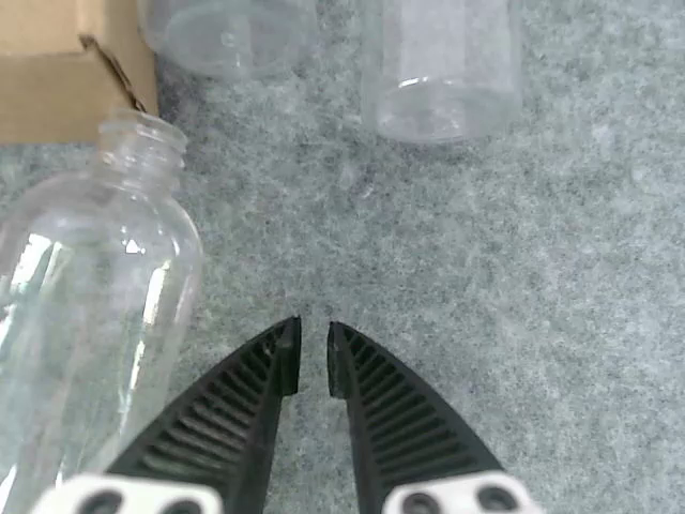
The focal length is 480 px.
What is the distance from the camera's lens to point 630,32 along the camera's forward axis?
6.74 inches

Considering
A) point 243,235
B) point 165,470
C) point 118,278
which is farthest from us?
point 243,235

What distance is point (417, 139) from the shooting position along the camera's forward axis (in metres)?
0.151

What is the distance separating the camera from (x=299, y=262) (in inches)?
5.52

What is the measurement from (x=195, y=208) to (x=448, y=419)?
8.8 centimetres

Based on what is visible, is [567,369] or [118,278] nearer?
[118,278]

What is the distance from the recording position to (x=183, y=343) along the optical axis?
5.16 inches

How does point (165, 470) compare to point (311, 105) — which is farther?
point (311, 105)

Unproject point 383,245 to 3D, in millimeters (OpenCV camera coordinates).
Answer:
(9, -4, 146)

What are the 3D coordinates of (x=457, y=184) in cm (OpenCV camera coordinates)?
(3.3, -2.3, 15.2)

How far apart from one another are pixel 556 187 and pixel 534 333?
48 millimetres

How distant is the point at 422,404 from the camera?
9.8 cm

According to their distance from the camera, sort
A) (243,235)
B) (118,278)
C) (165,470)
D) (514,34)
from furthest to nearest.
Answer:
1. (514,34)
2. (243,235)
3. (118,278)
4. (165,470)

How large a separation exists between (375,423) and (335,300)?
5.3cm

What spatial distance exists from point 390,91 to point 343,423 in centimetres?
10.1

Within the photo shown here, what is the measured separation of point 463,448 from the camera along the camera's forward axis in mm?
88

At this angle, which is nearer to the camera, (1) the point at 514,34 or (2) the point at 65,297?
(2) the point at 65,297

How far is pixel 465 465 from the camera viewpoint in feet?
0.277

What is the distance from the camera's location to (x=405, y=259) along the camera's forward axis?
14.7 centimetres

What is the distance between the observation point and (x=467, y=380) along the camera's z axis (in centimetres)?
14.8

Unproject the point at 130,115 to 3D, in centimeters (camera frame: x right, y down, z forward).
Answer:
(-4.9, -3.1, 10.7)

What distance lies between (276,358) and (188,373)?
3.7cm

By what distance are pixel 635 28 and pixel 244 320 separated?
0.168m
